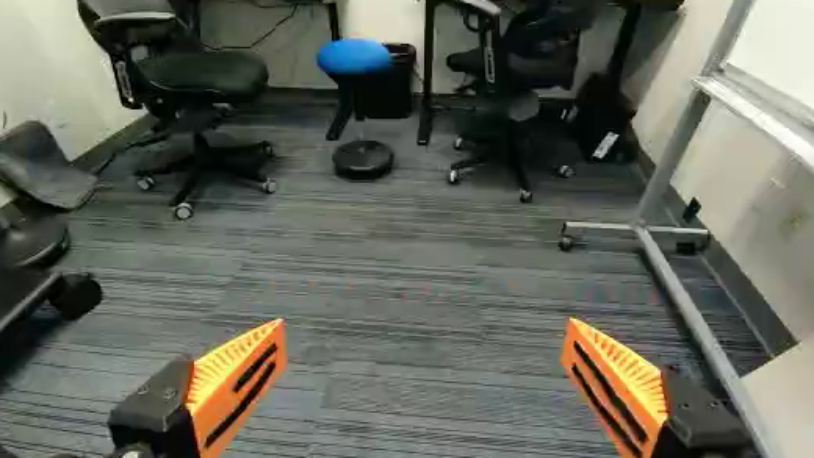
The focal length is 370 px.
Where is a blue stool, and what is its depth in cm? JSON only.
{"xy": [354, 63], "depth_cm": 154.1}
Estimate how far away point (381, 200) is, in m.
1.77
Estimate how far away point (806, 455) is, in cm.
82.1
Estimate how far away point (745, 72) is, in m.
0.96
